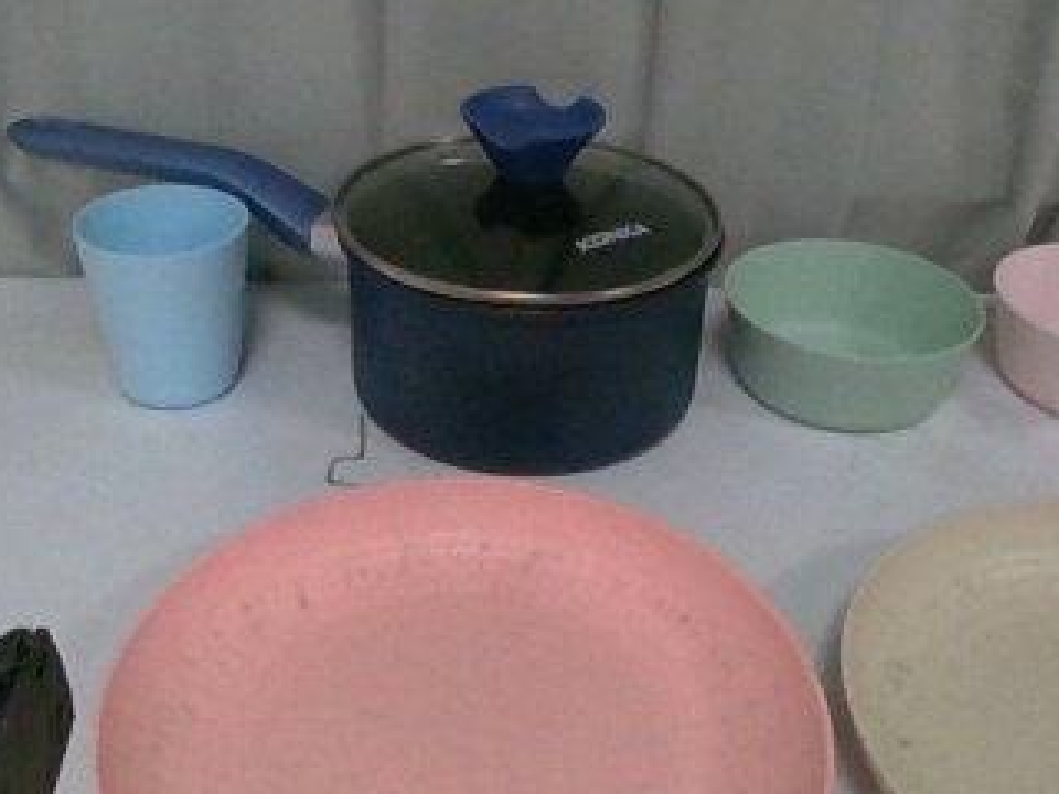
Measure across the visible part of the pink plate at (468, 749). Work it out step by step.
Real span ≈ 22.2 cm
Opposite edges: (97, 762), (832, 762)
Span in the image = 832 − 97 = 735 px
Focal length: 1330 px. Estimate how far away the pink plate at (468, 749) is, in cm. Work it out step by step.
Depth = focal length × real span ÷ span in the image = 1330 × 22.2 ÷ 735 = 40.2 cm
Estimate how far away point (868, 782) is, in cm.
42.6
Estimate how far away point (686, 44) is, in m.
0.61
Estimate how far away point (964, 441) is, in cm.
59.9
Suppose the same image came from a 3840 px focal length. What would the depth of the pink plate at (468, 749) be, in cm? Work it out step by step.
Depth = focal length × real span ÷ span in the image = 3840 × 22.2 ÷ 735 = 116.0 cm
